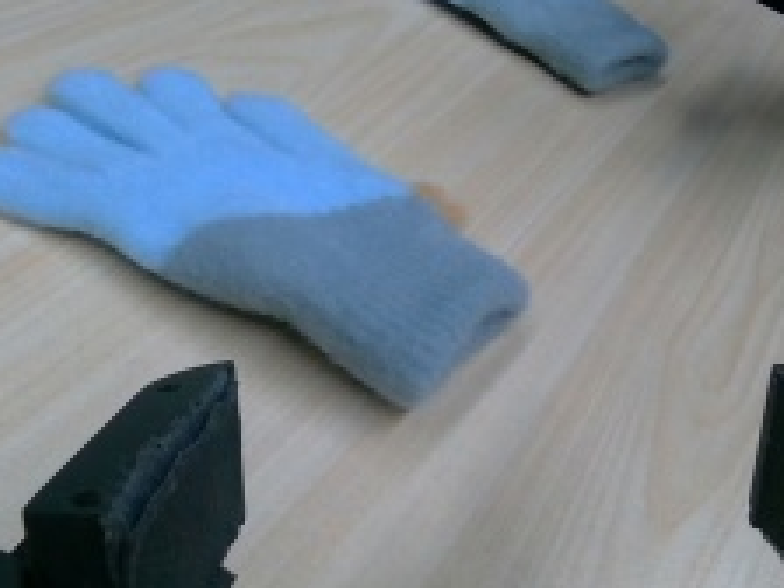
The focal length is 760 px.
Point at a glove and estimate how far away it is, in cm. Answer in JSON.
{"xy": [201, 180], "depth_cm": 18.7}
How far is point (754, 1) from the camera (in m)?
0.41
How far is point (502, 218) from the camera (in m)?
0.23
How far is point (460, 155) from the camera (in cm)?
24.3
